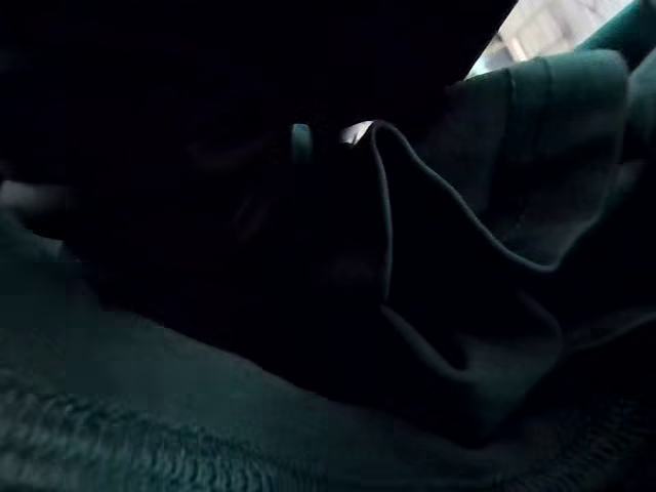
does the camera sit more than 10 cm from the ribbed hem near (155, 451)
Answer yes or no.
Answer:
No.
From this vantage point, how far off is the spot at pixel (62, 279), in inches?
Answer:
Approx. 4.5 in.
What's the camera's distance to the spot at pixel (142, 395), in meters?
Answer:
Approx. 0.084 m.
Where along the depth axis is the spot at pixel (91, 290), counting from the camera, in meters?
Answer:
Approx. 0.118 m.
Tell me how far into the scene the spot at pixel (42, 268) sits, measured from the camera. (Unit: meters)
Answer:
Approx. 0.114 m.
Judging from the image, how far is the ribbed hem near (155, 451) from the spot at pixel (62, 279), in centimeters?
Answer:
Approx. 8.0 cm.
